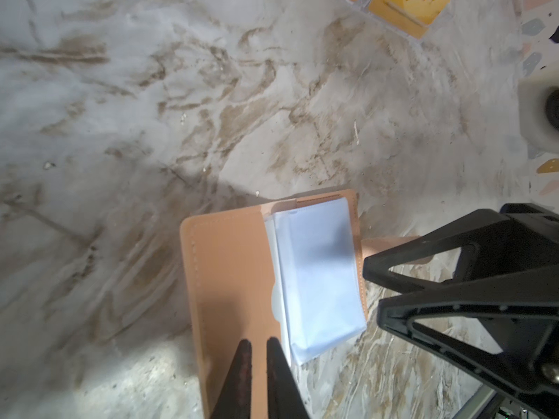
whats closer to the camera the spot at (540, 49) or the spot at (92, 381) The spot at (92, 381)
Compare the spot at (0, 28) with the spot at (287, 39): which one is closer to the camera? The spot at (0, 28)
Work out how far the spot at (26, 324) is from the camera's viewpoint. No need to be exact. 9 cm
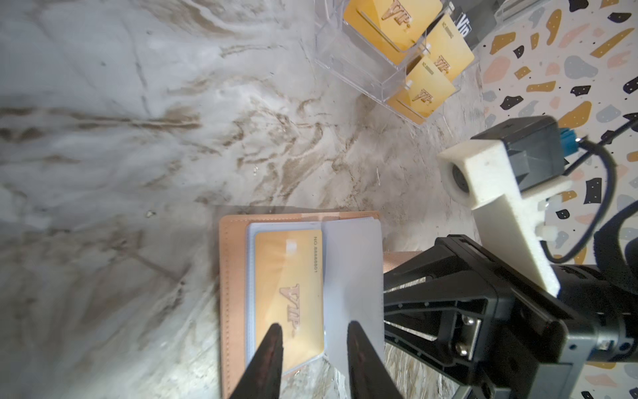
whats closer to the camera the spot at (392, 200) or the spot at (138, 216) The spot at (138, 216)
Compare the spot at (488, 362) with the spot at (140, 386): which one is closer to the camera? The spot at (140, 386)
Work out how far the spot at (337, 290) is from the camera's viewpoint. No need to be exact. 16 cm
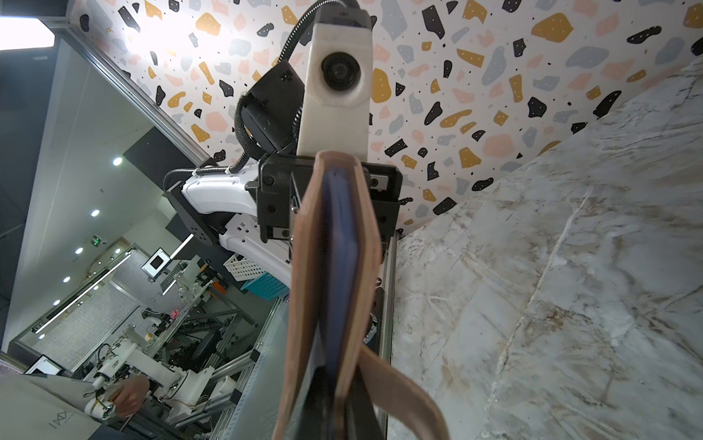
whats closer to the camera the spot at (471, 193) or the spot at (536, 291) The spot at (536, 291)
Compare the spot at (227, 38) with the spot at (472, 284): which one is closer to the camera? The spot at (472, 284)
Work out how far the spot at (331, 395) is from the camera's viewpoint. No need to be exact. 8 cm
